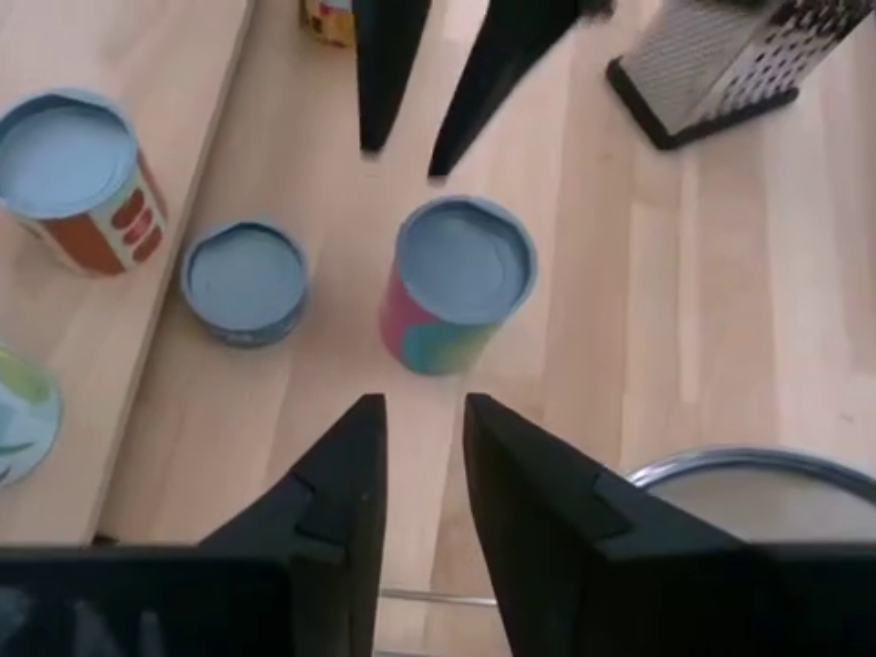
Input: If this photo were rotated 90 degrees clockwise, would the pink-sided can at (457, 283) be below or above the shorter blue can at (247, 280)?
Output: below
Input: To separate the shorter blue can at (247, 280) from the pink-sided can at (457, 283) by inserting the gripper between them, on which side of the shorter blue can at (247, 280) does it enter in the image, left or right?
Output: right
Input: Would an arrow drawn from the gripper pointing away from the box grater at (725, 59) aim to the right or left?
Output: left
